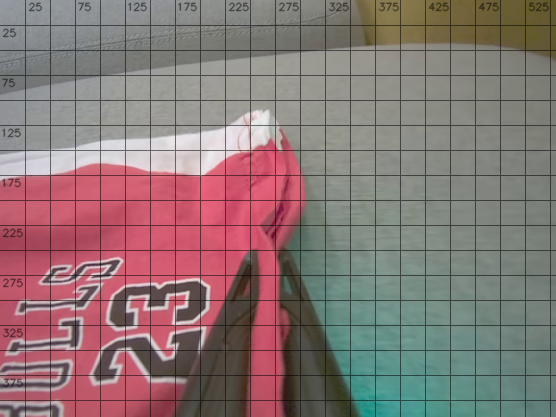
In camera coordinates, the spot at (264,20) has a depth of 36.4 cm.
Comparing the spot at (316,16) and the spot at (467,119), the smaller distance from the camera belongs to the spot at (467,119).
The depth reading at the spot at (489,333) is 11.0 cm.
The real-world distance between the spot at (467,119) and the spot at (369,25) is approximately 29.4 cm.
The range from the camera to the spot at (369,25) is 41.4 cm.
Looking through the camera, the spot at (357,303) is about 11.6 cm away.
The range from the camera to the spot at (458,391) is 9.8 cm.
